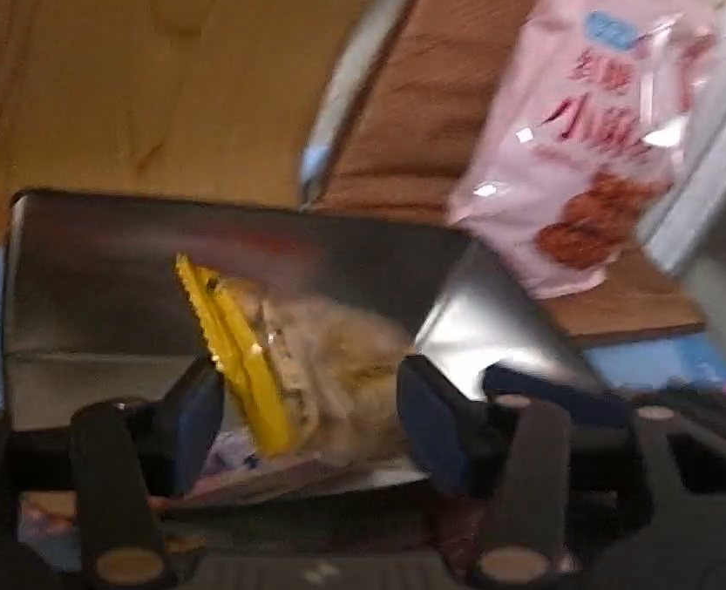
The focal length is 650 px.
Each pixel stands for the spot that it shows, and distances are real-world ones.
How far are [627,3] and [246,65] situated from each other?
0.218 m

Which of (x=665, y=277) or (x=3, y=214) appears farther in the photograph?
(x=665, y=277)

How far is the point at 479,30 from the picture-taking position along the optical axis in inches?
14.47

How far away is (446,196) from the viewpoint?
1.482ft

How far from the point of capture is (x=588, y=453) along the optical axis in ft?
0.307

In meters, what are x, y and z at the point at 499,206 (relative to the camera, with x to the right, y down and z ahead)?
(0.083, -0.052, 0.383)

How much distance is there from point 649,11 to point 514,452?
341 millimetres

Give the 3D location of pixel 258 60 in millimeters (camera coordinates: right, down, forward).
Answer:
(-56, -126, 330)

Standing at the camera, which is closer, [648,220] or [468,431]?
[468,431]

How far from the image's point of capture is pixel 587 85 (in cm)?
33.5

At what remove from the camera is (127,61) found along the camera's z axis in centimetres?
29.1

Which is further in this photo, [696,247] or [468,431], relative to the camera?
[696,247]

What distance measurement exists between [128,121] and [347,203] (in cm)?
15.6

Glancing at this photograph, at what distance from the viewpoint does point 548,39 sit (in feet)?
1.087

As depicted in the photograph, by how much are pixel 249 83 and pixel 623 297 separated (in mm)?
324

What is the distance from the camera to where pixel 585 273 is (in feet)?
1.474

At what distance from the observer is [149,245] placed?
8.51 inches
